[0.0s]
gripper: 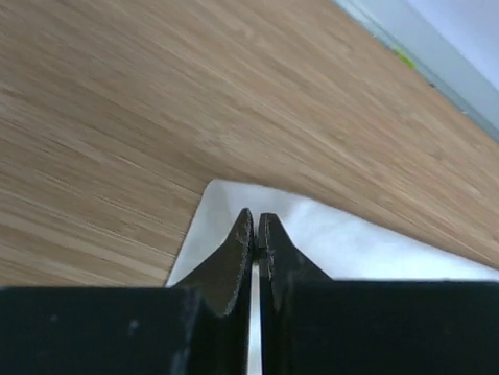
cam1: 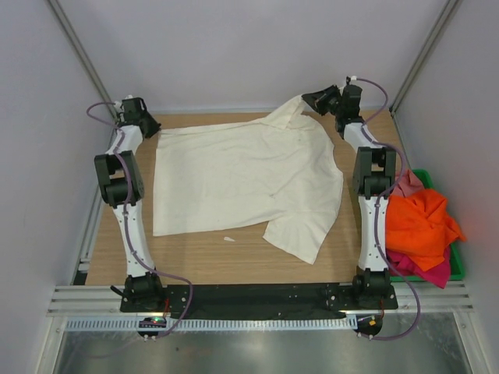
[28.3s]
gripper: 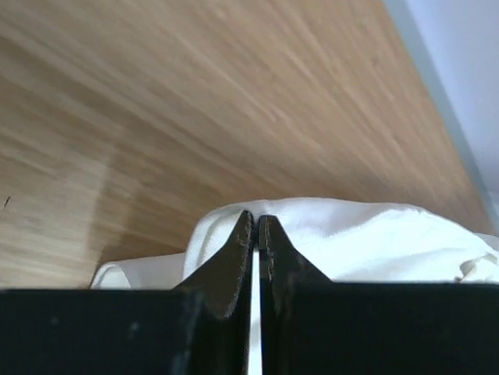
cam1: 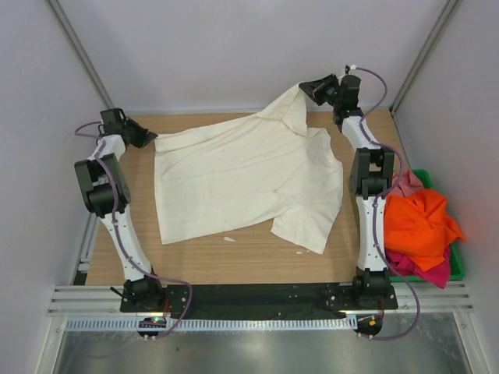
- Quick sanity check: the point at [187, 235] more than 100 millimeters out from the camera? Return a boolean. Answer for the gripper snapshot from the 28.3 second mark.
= true
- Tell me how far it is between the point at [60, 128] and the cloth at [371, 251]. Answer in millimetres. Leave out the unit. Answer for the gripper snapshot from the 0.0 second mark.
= 156
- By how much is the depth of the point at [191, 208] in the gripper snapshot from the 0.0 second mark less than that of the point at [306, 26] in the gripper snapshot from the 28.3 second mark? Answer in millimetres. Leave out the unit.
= 42
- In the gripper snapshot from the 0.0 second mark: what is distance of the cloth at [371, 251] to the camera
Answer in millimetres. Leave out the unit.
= 212
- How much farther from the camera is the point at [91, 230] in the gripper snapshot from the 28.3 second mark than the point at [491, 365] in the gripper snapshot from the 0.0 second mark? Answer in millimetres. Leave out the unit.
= 138
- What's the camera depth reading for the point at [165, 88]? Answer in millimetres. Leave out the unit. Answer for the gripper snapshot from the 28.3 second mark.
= 171
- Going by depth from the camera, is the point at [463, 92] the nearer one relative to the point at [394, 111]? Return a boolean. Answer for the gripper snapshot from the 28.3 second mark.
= false
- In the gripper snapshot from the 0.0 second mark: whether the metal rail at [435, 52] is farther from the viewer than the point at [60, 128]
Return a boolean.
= true
